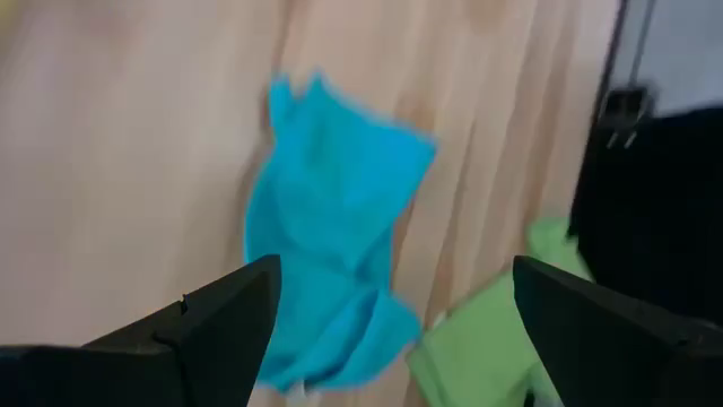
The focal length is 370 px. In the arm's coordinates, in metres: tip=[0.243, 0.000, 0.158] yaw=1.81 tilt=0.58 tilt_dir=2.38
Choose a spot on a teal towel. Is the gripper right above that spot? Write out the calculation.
Teal towel: pixel (333, 242)
Spot straight below the gripper: (272, 226)
Error right in the picture ≈ 0.045 m
Error up in the picture ≈ -0.014 m
Picture right, in the arm's axes = (cos(yaw), sin(yaw)) = (cos(1.81), sin(1.81)) = (-0.237, 0.972)
Picture up, in the arm's axes = (-sin(yaw), cos(yaw)) = (-0.972, -0.237)
Move = error right · picture right + error up · picture up = 0.045 · (-0.237, 0.972) + (-0.014) · (-0.972, -0.237) = (0.003, 0.047) m
Goal = tip + move = (0.243, 0.000) + (0.003, 0.047) = (0.246, 0.047) m
Length of the move = √(0.003² + 0.047²) = 0.047 m
Lined up (within 0.02 m)? 0.047 ≥ 0.02, so no
